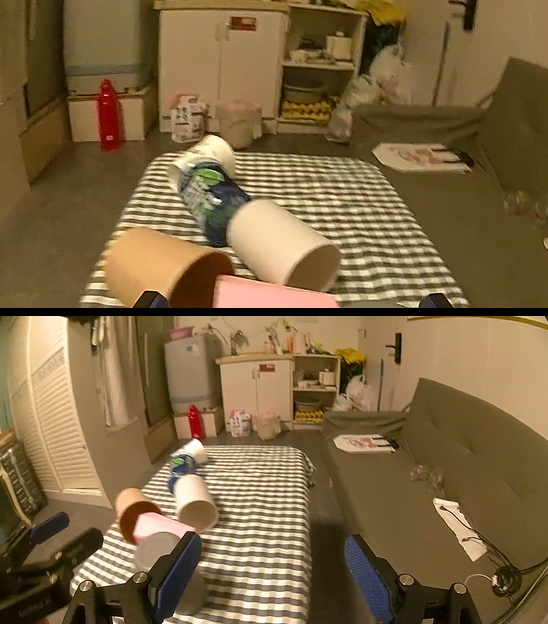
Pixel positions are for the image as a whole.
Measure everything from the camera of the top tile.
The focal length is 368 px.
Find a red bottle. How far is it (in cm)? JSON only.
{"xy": [109, 116], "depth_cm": 179.3}
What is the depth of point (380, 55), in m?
2.169
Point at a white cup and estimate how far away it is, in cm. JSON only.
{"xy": [282, 247], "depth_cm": 31.8}
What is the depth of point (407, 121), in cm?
132.2
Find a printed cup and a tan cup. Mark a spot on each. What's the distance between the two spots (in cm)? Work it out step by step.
Printed cup: at (205, 189), depth ≈ 39.5 cm
Tan cup: at (170, 285), depth ≈ 24.1 cm
Offset in the image plane ≈ 7.1 cm
Depth offset = 39.5 - 24.1 = 15.4 cm
Total distance = √(offset in the image plane² + depth offset²) = √(7.1² + 15.4²) = 17.0 cm
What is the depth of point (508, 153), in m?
1.134
